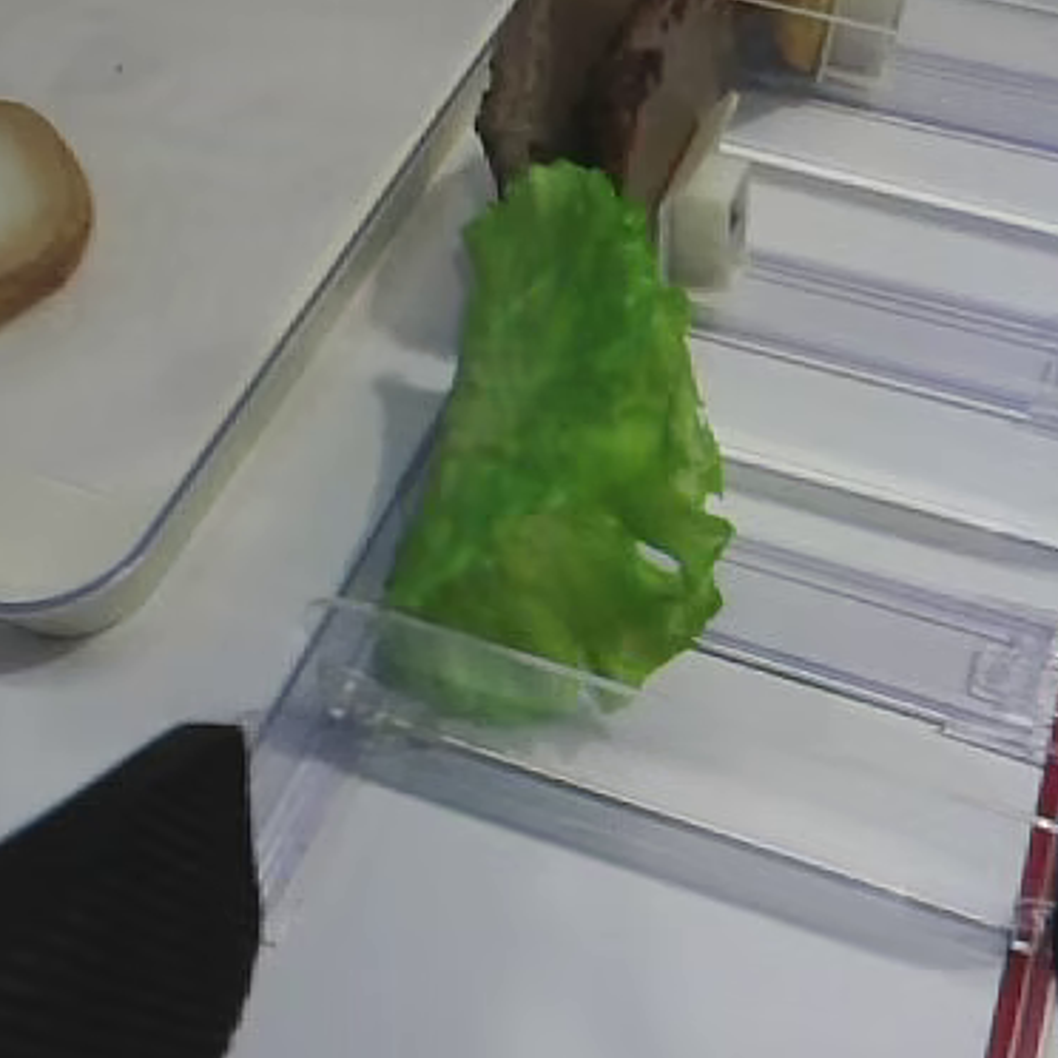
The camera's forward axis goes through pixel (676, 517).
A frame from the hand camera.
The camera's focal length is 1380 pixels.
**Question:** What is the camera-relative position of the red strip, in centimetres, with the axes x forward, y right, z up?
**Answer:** [29.9, 7.5, -10.3]

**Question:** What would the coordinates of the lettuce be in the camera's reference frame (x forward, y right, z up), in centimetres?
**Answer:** [30.6, -2.5, -0.6]

